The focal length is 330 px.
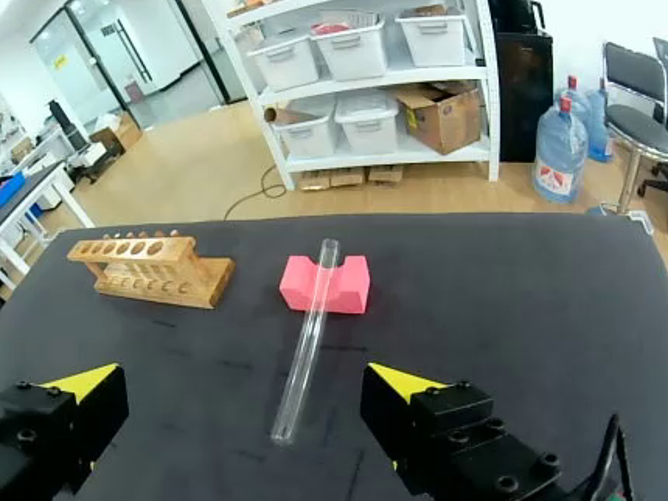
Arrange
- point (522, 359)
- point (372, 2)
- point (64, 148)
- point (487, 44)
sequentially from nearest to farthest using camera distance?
point (522, 359)
point (487, 44)
point (372, 2)
point (64, 148)

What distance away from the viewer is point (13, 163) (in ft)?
8.46

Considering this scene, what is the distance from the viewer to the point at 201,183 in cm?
219.2

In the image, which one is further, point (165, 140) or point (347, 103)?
point (165, 140)

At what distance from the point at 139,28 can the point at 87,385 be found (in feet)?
14.82

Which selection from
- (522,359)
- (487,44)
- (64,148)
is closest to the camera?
(522,359)

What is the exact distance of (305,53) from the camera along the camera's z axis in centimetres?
124.7

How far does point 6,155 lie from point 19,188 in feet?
8.66

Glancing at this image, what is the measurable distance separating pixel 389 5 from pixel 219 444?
73.39 inches

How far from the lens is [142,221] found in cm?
205.0

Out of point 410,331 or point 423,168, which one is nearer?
point 410,331

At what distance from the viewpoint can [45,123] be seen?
2.88 m

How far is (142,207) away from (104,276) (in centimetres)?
214.8

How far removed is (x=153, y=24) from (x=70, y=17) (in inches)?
51.30

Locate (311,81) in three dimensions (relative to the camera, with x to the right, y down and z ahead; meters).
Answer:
(-0.067, -0.771, 1.363)

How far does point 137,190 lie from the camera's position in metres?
2.44

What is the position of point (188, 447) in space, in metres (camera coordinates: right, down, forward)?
(-0.123, 0.185, 0.242)

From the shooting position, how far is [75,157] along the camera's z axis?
285.5 centimetres

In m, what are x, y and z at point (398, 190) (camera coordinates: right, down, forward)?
(0.338, -0.305, 1.651)

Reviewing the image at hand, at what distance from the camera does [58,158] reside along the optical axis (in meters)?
2.92

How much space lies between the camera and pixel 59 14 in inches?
90.93

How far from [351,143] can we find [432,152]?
1.330 ft

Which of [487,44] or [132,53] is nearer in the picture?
[487,44]
